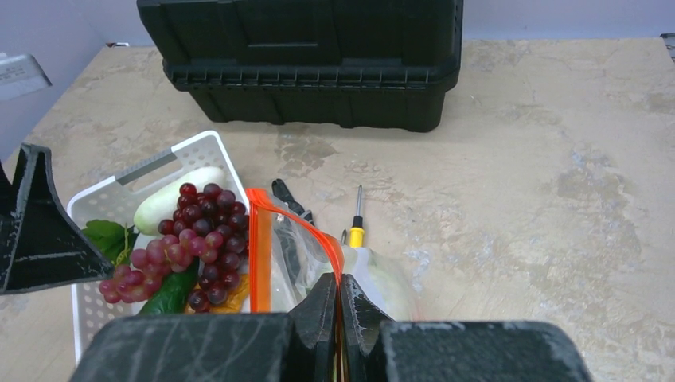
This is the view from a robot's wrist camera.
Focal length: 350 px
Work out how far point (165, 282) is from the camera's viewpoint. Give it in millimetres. 379 millimeters
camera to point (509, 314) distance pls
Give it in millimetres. 366 millimeters
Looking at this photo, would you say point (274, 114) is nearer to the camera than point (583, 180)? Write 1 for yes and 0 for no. 0
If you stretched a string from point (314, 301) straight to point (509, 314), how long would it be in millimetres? 337 millimeters
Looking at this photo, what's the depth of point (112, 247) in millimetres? 432 millimeters
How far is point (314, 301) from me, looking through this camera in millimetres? 103 millimeters
